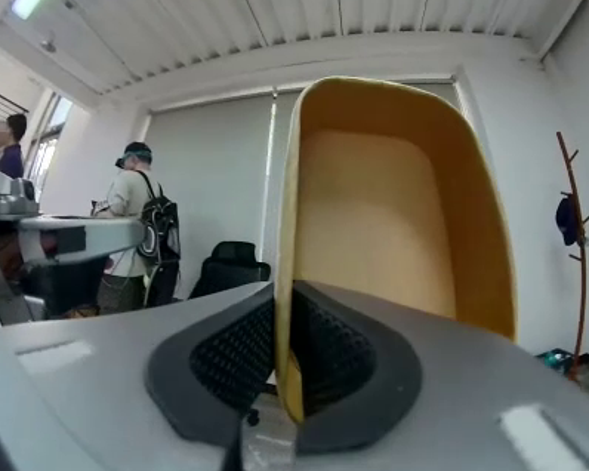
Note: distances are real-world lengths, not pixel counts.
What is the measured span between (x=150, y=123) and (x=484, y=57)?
3619 mm

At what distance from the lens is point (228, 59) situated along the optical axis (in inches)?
65.10

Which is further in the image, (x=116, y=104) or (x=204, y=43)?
(x=116, y=104)

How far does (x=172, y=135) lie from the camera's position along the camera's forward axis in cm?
208.1

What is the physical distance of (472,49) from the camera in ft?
3.767

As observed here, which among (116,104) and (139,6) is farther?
(116,104)

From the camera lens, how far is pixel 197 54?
1.630 meters

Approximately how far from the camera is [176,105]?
2.060m

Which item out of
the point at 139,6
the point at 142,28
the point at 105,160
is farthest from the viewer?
the point at 105,160

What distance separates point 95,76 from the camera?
70.22 inches

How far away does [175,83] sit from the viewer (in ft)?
6.080

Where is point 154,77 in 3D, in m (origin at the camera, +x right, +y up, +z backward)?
(-1.667, 1.720, -1.902)

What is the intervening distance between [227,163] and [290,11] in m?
1.424

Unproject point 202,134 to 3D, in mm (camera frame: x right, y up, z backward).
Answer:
(-944, 977, -1981)

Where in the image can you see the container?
(392, 216)

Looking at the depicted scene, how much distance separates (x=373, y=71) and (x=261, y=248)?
1.753 meters

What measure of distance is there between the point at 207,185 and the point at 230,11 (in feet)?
5.041

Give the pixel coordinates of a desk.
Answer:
(59, 230)

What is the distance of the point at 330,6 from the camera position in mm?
1119
